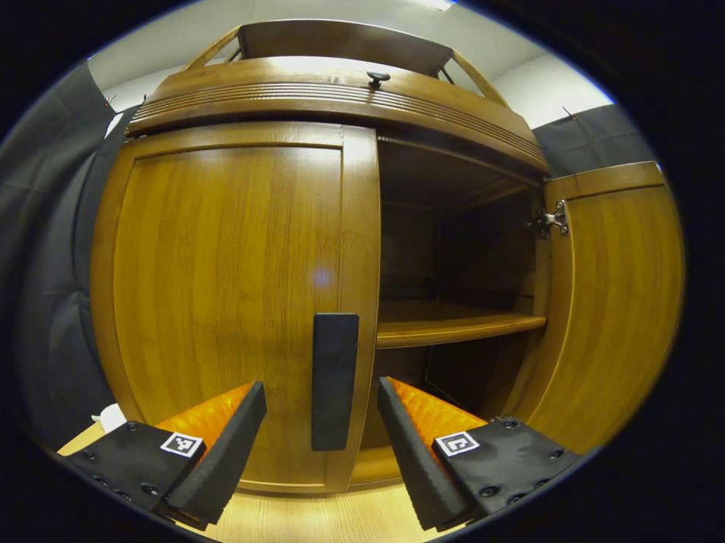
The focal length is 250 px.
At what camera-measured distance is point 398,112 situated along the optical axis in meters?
0.196

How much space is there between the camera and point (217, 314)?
0.547ft

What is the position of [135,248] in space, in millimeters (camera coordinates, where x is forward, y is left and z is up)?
(141, 196, 25)

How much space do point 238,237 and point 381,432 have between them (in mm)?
452

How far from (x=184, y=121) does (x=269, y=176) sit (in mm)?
126

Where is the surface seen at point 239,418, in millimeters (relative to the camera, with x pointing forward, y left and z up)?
(87, 56, -83)

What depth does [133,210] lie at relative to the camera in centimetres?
13.8

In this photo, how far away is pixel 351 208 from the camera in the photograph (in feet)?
0.640

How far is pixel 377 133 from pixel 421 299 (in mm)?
436

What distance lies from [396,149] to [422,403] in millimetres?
266

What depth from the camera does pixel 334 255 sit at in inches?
7.60

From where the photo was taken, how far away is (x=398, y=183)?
391 millimetres

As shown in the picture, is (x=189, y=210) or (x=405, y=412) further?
(x=189, y=210)

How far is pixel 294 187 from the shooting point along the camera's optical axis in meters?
0.182

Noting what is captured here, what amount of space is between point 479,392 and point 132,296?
56.3 centimetres

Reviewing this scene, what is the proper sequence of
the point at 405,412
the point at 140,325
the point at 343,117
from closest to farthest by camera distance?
the point at 405,412 < the point at 140,325 < the point at 343,117

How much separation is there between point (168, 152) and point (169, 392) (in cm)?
26.8

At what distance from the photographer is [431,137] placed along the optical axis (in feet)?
0.706

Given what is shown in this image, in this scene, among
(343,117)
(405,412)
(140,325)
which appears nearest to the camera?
(405,412)

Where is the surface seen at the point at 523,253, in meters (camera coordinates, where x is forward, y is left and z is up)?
(0.324, -0.262, 0.032)

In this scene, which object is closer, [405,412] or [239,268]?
[405,412]

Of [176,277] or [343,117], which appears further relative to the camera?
[343,117]

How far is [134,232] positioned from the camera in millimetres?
140
